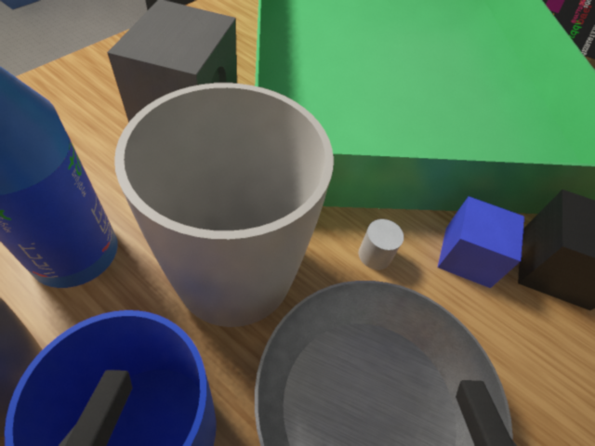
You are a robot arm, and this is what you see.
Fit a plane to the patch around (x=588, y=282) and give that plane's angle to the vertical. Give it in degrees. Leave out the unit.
0
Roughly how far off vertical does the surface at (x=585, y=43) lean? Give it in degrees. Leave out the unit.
55
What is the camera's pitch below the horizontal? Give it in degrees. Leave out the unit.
54
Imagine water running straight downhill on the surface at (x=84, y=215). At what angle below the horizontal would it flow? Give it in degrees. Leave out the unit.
90
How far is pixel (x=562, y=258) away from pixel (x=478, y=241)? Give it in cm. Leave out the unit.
5.5
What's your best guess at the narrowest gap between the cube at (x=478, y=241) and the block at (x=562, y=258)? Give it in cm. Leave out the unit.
1.9
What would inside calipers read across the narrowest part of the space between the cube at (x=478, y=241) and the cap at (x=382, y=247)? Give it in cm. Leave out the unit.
3.4
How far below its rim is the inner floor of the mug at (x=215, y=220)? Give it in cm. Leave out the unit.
11.5
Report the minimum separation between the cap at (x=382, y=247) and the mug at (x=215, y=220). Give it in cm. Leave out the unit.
4.8
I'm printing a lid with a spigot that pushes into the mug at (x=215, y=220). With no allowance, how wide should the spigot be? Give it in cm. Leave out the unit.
9.0
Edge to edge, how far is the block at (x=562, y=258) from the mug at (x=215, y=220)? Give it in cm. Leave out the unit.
16.2
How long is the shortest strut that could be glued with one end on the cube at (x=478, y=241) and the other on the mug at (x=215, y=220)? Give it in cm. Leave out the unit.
10.4
